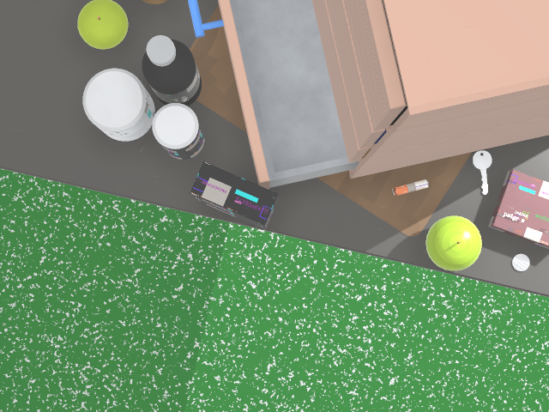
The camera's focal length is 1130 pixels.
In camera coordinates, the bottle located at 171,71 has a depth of 4.1 feet.
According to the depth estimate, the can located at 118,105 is 4.3 feet from the camera.
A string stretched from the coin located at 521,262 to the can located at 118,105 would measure 1.7 feet.
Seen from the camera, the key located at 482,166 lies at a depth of 4.7 feet.
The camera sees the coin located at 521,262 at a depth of 4.6 feet.
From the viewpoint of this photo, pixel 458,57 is 2.7 feet away.
